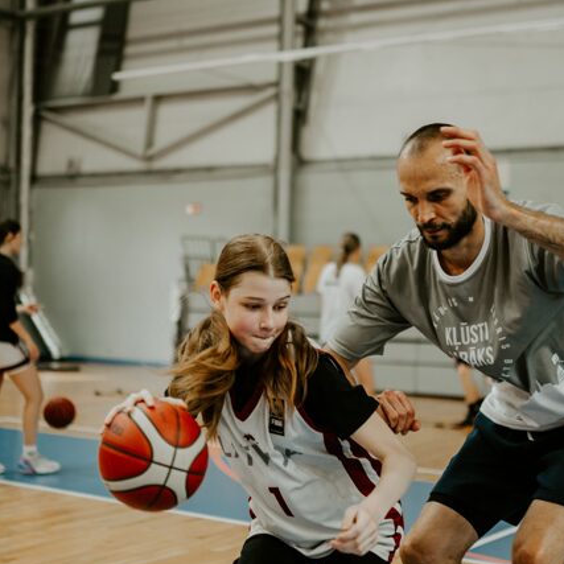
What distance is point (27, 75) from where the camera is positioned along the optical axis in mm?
18365

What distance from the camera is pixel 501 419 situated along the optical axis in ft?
9.61

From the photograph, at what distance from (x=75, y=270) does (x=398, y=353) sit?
7794 mm

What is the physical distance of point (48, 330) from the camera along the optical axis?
1726cm

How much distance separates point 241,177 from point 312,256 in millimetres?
2250

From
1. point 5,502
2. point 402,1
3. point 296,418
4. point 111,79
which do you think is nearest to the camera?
point 296,418

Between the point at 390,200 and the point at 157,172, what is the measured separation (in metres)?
4.58

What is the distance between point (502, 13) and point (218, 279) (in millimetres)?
12591

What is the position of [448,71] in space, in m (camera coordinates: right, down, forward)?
(2.40, -3.03, 14.52)

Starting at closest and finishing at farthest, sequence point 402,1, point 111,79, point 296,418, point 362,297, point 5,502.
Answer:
point 296,418 < point 362,297 < point 5,502 < point 402,1 < point 111,79

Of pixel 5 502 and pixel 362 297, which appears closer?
pixel 362 297

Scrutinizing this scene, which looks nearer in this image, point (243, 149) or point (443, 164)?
point (443, 164)

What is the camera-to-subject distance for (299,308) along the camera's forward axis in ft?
46.1

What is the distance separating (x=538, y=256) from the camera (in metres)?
2.62

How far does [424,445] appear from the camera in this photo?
337 inches

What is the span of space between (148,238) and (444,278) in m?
15.2

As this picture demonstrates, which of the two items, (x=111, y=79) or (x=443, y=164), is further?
(x=111, y=79)

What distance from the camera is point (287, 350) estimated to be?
248cm

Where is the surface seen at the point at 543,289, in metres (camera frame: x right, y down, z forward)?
(0.70, 0.02, 2.67)

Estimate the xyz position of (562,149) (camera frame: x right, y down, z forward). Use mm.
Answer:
(3780, -1782, 13497)

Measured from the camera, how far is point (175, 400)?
2.66m

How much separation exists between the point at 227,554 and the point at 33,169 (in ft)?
50.1

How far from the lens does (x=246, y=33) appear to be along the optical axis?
54.2 feet
